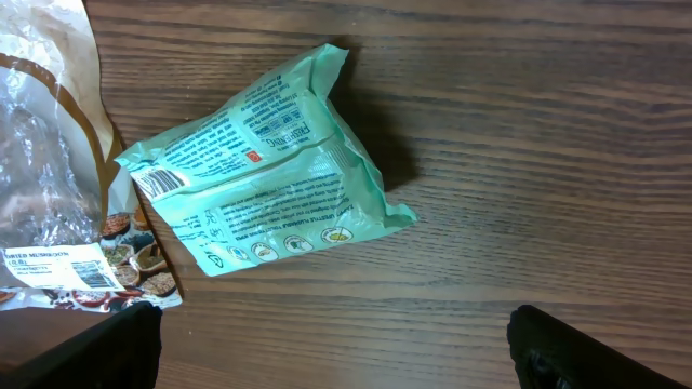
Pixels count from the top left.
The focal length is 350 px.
**Question:** Should a hand pushing the barcode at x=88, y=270 toward the gripper rest on its left side, camera's view?
**Answer:** Yes.

**Question:** So that the arms' paths don't cross, which object should the right-hand arm in the image handle, the pale green packet at x=257, y=177 or the barcode?
**Answer:** The pale green packet.

